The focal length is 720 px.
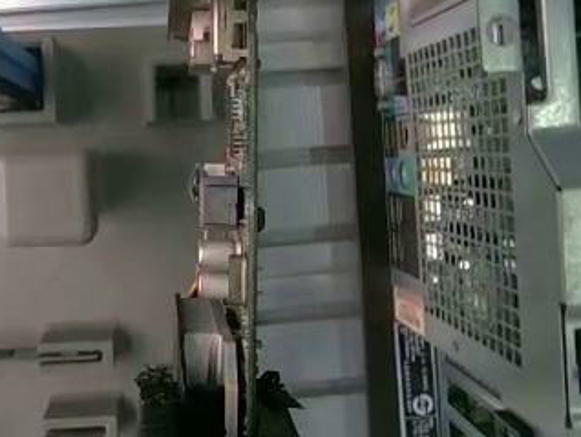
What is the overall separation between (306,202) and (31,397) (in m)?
0.169

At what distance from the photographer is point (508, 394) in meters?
0.254

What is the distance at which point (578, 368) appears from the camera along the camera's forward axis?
0.713ft

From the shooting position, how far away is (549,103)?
22.4 centimetres

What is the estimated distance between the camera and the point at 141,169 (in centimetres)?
35.0

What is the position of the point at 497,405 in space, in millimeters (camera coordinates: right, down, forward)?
(70, 64, 265)

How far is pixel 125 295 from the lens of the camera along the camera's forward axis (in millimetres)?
354

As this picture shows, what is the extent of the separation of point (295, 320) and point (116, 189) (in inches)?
4.47

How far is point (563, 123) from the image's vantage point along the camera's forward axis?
225 mm

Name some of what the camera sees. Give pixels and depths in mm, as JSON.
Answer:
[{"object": "gpu", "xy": [225, 218], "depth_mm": 148}]

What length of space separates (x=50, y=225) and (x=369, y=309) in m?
0.195

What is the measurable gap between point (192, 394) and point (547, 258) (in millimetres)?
125

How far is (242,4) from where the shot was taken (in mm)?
139

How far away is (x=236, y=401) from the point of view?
0.133 meters

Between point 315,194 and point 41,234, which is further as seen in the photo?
point 315,194

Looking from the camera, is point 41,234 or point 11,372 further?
point 11,372

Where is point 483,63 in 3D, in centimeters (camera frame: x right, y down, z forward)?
(5.6, -4.6, 22.0)

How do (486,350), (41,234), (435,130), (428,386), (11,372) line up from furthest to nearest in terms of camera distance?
(428,386) → (11,372) → (435,130) → (486,350) → (41,234)
